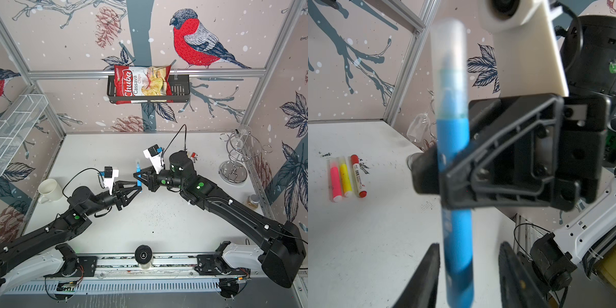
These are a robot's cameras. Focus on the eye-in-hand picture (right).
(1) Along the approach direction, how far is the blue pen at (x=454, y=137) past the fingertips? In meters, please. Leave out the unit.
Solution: 0.006
